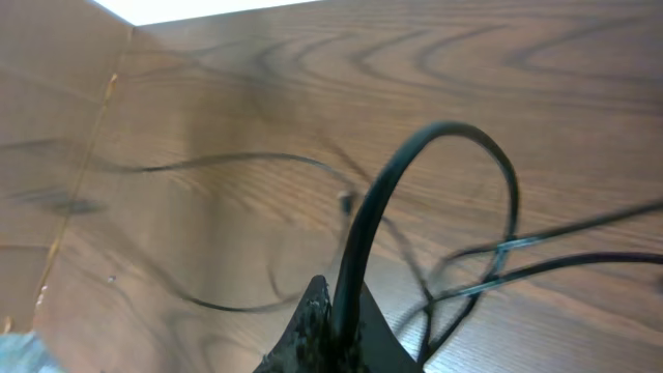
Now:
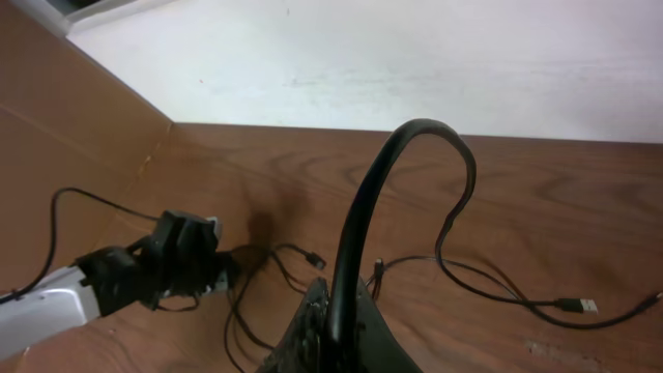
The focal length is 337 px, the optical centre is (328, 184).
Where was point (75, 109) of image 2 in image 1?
out of view
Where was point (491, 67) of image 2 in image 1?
out of view
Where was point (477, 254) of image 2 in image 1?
[567, 160]
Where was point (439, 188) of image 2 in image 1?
[501, 63]
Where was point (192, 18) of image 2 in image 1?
out of view
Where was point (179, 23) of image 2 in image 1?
out of view
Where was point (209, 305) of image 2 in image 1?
[205, 247]
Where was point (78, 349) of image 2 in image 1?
[83, 297]
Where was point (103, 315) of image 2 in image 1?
moved
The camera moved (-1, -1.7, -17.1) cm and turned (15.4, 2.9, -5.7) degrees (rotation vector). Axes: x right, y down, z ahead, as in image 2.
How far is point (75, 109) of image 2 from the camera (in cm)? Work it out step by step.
In image 1: out of view, so can't triangulate
Depth: about 88.7 cm
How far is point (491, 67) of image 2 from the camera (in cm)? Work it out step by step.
In image 1: out of view, so can't triangulate
Depth: about 44.7 cm
